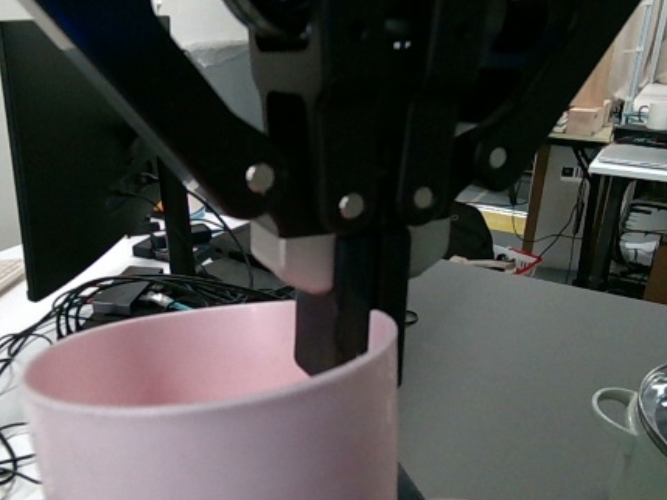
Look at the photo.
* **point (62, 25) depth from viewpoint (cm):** 8.7
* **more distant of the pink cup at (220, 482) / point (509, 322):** point (509, 322)
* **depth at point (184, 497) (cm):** 7.8
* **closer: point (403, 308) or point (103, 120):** point (403, 308)
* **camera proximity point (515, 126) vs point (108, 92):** point (108, 92)
